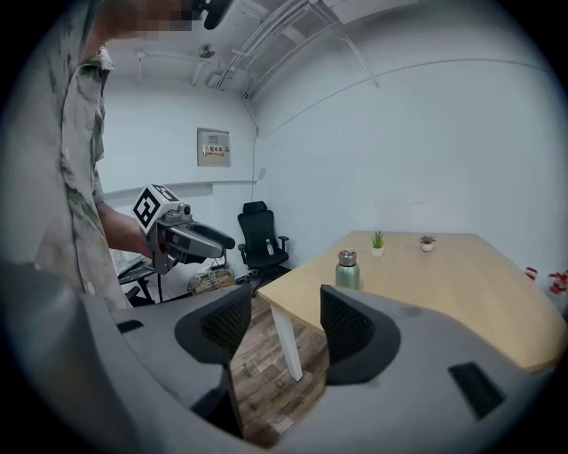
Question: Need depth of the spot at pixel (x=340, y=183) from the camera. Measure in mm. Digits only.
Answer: 1209

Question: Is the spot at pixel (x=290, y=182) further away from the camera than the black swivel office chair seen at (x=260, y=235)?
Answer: No

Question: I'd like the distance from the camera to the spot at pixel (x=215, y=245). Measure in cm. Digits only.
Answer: 19.5

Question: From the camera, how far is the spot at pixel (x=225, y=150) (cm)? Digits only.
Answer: 170.6

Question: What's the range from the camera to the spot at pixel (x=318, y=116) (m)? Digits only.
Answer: 1.196

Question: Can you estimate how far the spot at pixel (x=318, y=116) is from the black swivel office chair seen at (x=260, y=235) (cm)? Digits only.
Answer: 168.1

